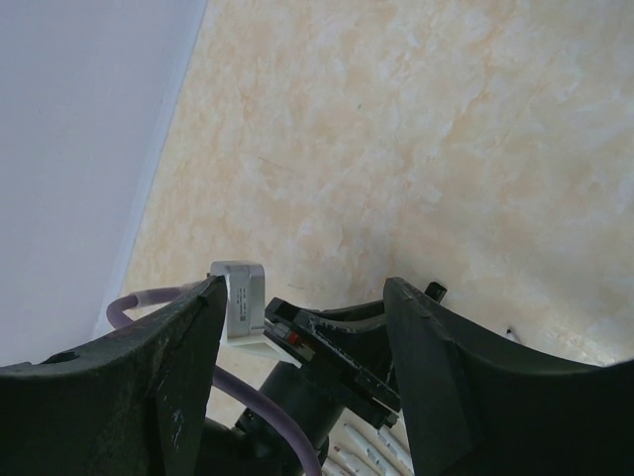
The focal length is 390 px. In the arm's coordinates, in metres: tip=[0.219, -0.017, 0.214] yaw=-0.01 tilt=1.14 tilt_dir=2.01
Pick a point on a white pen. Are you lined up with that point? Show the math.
White pen: pixel (379, 460)
Where the gripper would land, going straight down: (491, 284)
Error right in the image ≈ -0.103 m
Error up in the image ≈ -0.164 m
Image right, in the arm's axes = (cos(yaw), sin(yaw)) = (cos(-0.01), sin(-0.01)) = (1.000, -0.010)
Image up, in the arm's axes = (-sin(yaw), cos(yaw)) = (0.010, 1.000)
Move = error right * image right + error up * image up = -0.103 * (1.000, -0.010) + (-0.164) * (0.010, 1.000) = (-0.105, -0.163) m
Target = tip + move = (0.219, -0.017) + (-0.105, -0.163) = (0.114, -0.180) m
Length of the move = sqrt((-0.105)^2 + (-0.163)^2) = 0.194 m
Lined up (within 0.02 m)? 0.194 >= 0.02, so no
